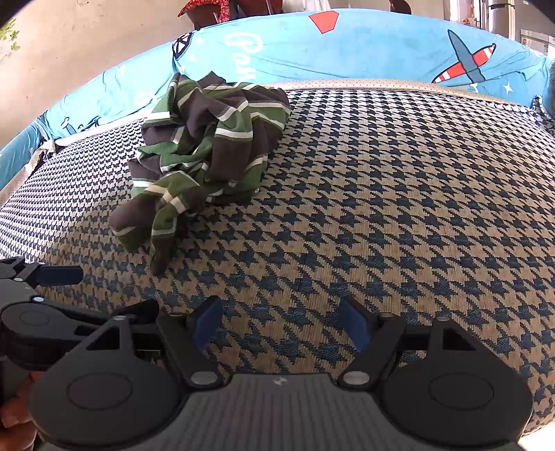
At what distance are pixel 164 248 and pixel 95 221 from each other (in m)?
0.181

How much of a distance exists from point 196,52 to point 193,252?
0.501 metres

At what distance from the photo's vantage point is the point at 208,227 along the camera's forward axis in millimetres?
227

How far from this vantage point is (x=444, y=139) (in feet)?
0.856

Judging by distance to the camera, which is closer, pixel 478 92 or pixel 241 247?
pixel 241 247

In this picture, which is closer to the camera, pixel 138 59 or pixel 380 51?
pixel 380 51

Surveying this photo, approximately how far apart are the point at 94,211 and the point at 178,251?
0.654 ft

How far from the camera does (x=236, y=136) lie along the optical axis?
206 millimetres

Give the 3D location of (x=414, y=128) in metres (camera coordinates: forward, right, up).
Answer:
(0.286, 0.178, 0.149)

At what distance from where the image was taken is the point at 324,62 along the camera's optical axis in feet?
1.367

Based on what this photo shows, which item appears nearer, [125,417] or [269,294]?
[125,417]

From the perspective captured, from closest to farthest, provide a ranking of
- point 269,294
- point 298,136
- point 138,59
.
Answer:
1. point 269,294
2. point 298,136
3. point 138,59

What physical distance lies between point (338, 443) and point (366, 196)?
21.0 cm

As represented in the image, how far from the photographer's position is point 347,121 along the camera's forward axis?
0.320 metres

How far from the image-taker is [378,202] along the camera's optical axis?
21.2cm

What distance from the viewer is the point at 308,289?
0.559 feet

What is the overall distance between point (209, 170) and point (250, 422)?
0.214 meters

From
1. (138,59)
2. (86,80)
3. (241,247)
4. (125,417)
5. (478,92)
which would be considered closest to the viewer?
(125,417)

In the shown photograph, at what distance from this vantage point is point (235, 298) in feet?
0.573

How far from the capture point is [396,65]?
0.381 m

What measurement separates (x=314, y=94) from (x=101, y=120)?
608 millimetres

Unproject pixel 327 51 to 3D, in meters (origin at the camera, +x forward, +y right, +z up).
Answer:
(0.401, 0.094, 0.371)

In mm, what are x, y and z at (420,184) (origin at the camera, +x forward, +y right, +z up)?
(218, 134, 54)
